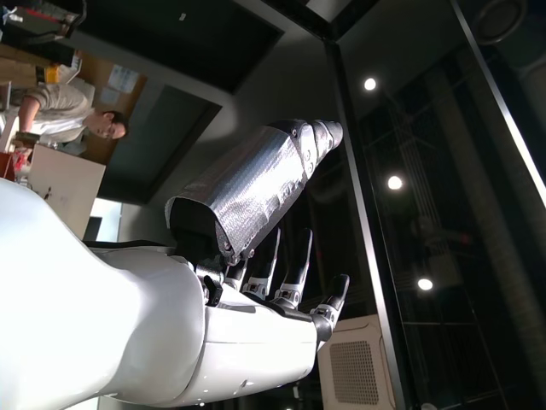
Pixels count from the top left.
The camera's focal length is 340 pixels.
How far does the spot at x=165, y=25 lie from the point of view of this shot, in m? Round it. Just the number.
3.3

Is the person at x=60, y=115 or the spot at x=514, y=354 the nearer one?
person at x=60, y=115

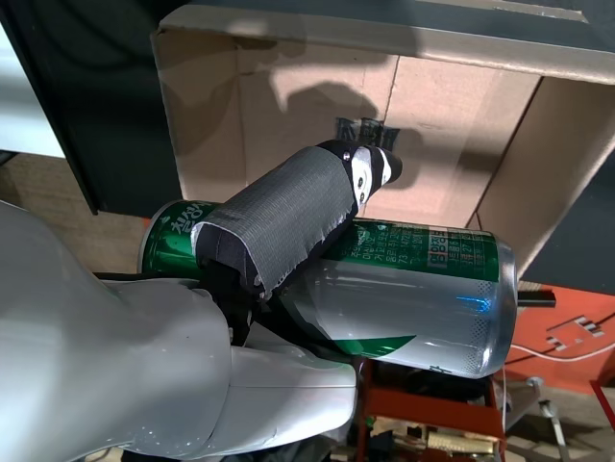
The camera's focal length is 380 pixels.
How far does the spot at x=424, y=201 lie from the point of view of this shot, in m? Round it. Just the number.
0.3

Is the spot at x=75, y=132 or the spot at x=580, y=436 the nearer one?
spot at x=75, y=132

